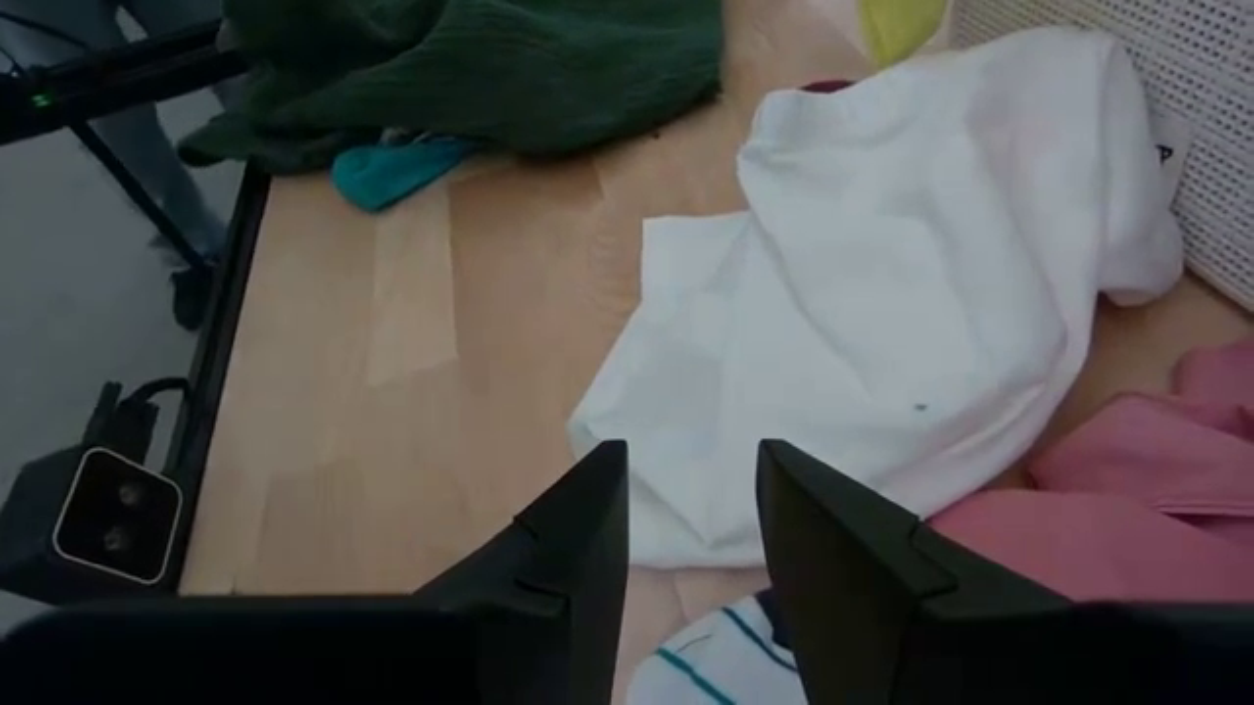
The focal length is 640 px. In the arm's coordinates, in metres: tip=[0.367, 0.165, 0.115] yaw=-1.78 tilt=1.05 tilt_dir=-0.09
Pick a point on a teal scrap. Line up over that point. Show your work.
Teal scrap: at (402, 165)
Going straight down, the gripper lands at: (735, 627)
Error right in the picture ≈ -0.170 m
Error up in the picture ≈ 0.268 m
Picture right, in the arm's axes = (cos(yaw), sin(yaw)) = (cos(-1.78), sin(-1.78)) = (-0.208, -0.978)
Picture up, in the arm's axes = (-sin(yaw), cos(yaw)) = (0.978, -0.208)
Move = error right * picture right + error up * picture up = -0.170 * (-0.208, -0.978) + 0.268 * (0.978, -0.208) = (0.297, 0.111) m
New position = tip + move = (0.367, 0.165) + (0.297, 0.111) = (0.664, 0.276) m
Distance to move = sqrt(0.297^2 + 0.111^2) = 0.317 m
Lined up already (within 0.02 m)? 0.317 >= 0.02, so no
